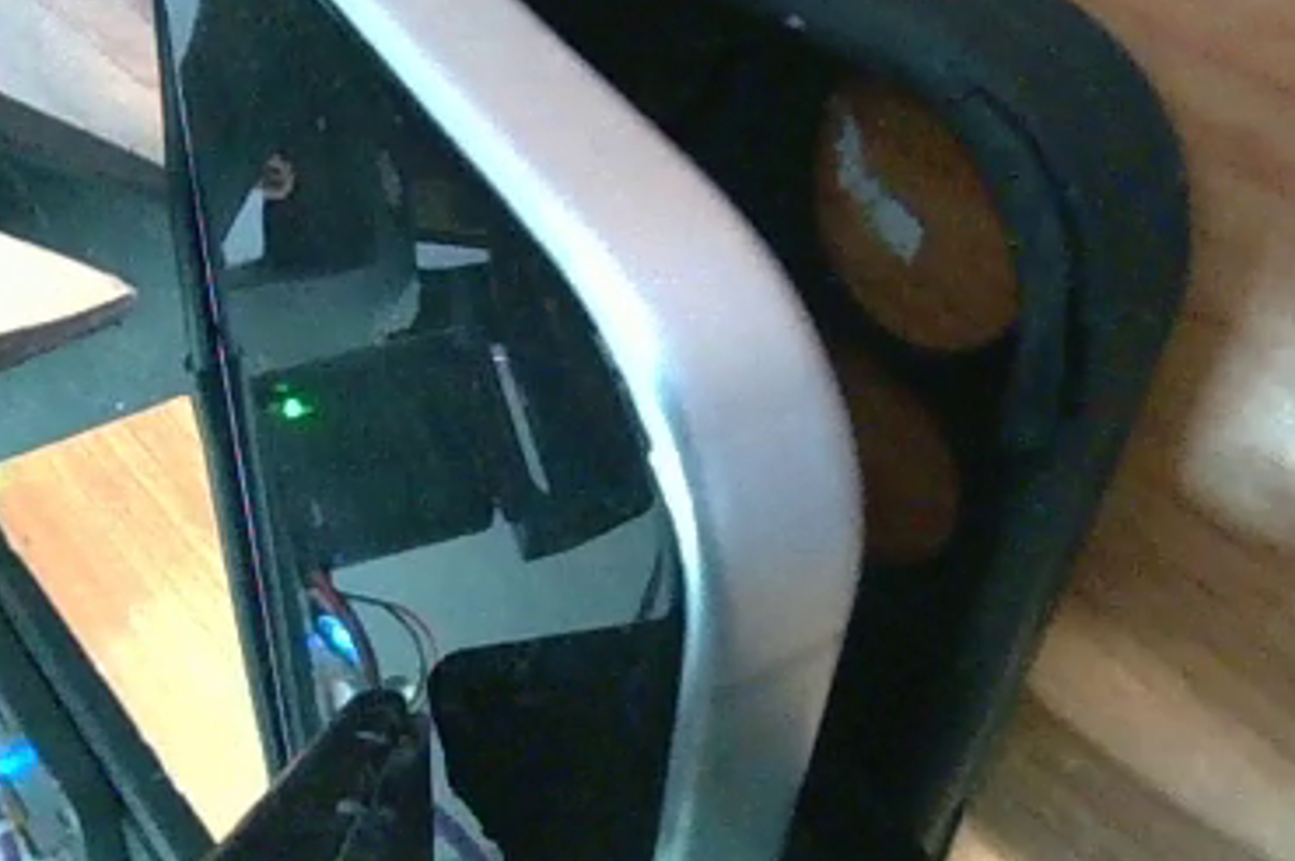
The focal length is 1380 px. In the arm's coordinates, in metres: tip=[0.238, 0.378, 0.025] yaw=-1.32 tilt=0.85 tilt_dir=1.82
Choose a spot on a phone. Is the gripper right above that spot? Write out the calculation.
Phone: pixel (519, 397)
Where the gripper would land: (590, 743)
Offset right in the image ≈ -0.006 m
Offset up in the image ≈ 0.025 m
Image right, in the arm's axes = (cos(yaw), sin(yaw)) = (cos(-1.32), sin(-1.32)) = (0.248, -0.969)
Image up, in the arm's axes = (-sin(yaw), cos(yaw)) = (0.969, 0.248)
Move = offset right × image right + offset up × image up = -0.006 × (0.248, -0.969) + 0.025 × (0.969, 0.248) = (0.023, 0.012) m
Target = tip + move = (0.238, 0.378) + (0.023, 0.012) = (0.261, 0.390) m
Length of the move = √(0.023² + 0.012²) = 0.026 m
Lined up (within 0.02 m)? 0.026 ≥ 0.02, so no
